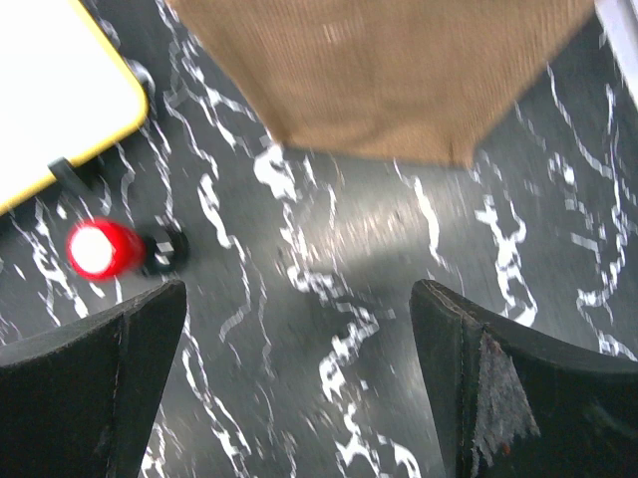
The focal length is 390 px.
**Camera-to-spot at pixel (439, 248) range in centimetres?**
26.2 centimeters.

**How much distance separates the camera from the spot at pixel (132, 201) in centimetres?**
29.4 centimeters.

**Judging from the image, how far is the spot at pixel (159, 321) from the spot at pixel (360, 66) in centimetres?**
13.1 centimeters.

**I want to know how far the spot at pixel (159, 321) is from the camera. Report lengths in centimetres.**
12.2 centimeters.

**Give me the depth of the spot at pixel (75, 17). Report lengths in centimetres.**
23.7 centimeters.

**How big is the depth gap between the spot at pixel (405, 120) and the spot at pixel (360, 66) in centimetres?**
5.5 centimeters.

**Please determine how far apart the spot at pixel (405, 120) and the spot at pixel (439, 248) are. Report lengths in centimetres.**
8.8 centimeters.

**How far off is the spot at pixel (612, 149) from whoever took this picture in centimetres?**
24.8 centimeters.

